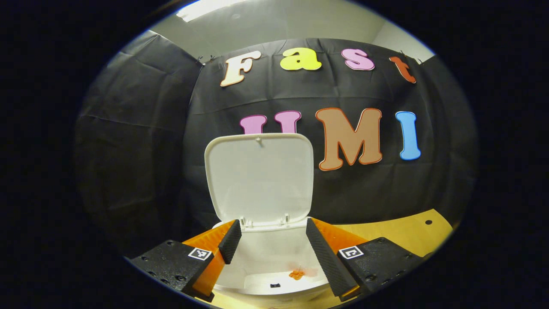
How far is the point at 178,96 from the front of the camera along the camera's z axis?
602 millimetres

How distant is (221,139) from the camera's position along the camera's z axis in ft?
0.712

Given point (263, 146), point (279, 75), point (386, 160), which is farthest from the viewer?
point (279, 75)

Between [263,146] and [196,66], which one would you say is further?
[196,66]

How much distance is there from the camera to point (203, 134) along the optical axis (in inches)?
28.27

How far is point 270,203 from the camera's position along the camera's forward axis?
243 millimetres

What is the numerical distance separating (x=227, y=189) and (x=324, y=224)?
0.582 ft

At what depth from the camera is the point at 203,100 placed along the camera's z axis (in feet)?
2.349

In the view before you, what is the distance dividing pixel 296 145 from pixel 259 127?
0.437 m

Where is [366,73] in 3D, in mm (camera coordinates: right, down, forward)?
(476, -488, 450)

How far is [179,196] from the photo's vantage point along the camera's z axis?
2.156ft

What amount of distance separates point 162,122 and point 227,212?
2.200 ft

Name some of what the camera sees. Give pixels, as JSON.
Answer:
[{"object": "white garbage bin", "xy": [275, 255]}]

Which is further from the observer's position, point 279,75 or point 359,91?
point 279,75

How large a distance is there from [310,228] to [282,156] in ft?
0.469

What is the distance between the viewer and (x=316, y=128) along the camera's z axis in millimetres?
558

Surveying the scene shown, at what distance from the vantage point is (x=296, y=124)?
0.581 m

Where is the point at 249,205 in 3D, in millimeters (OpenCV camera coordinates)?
(-48, 108, 239)
